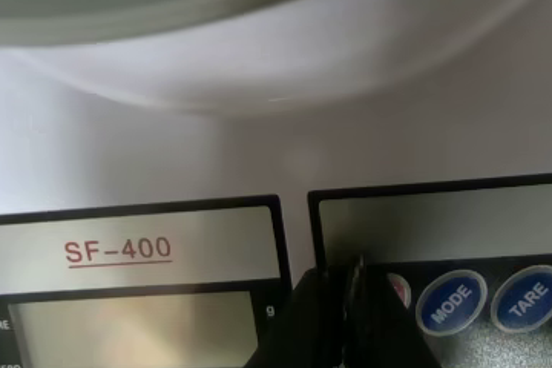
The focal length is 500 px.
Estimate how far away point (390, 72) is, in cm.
8.8
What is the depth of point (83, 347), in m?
0.103
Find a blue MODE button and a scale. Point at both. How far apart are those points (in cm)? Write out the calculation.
Blue MODE button: at (453, 298), depth ≈ 9.5 cm
Scale: at (511, 177), depth ≈ 9.0 cm
Offset across the image ≈ 2.6 cm
Depth offset = 9.5 - 9.0 = 0.5 cm
Total distance = √(offset across the image² + depth offset²) = √(2.6² + 0.5²) = 2.6 cm
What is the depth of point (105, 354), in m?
0.103
